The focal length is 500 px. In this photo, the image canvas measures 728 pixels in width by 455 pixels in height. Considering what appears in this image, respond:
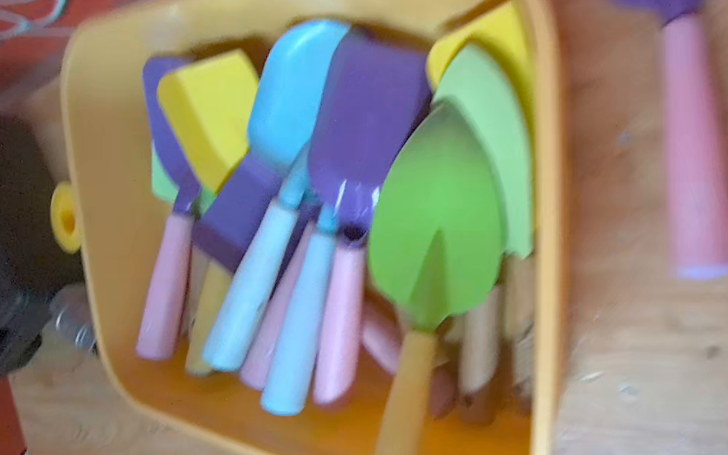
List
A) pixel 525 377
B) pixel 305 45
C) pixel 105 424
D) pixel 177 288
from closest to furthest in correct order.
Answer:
1. pixel 525 377
2. pixel 305 45
3. pixel 177 288
4. pixel 105 424

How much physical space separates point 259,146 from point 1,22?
13.87 inches

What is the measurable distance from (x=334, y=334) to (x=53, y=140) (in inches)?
16.78

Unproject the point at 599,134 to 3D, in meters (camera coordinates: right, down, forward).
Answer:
(0.117, -0.043, 0.232)

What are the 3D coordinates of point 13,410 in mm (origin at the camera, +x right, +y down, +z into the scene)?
(-457, 234, 779)

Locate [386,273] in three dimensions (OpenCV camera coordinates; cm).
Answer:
(1.4, 2.4, 27.6)

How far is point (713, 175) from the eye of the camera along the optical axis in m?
0.176

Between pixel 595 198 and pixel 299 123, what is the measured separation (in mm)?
171

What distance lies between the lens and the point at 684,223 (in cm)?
18.0

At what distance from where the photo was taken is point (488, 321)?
0.262 meters

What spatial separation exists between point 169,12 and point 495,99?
8.65 inches

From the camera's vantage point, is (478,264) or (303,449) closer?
(478,264)

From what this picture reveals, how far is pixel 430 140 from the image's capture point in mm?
259

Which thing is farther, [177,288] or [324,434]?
[177,288]

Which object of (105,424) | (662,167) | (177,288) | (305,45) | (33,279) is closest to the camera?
(662,167)

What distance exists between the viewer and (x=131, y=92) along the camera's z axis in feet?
1.387

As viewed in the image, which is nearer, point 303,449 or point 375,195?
point 375,195

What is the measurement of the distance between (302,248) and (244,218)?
54mm

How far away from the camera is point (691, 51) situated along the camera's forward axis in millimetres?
188

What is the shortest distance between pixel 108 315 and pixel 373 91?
0.896 feet

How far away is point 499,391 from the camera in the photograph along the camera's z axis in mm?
268

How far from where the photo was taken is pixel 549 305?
0.184m

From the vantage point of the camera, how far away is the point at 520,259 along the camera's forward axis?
261 mm
